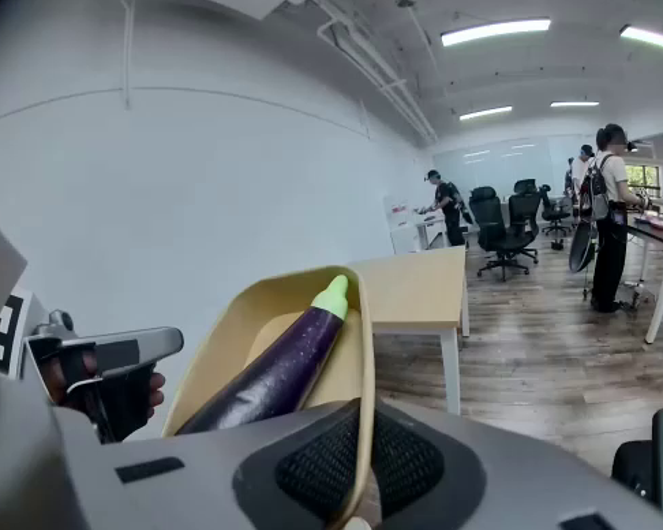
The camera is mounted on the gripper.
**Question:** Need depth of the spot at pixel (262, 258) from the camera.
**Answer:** It's 46.6 in away.

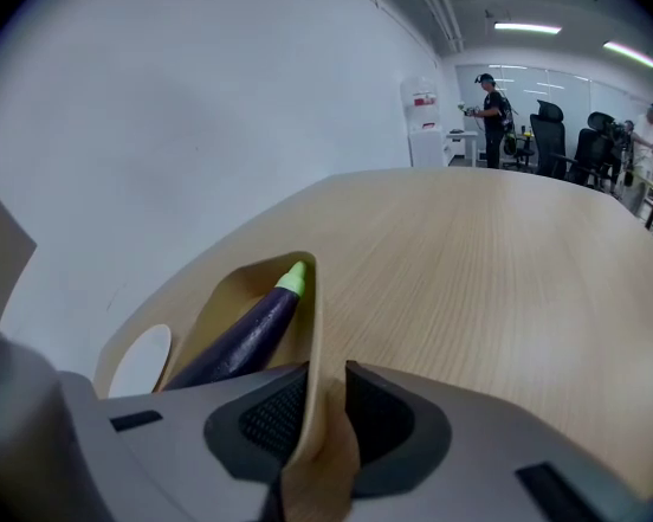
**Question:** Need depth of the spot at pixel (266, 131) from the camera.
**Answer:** It's 19.7 in away.

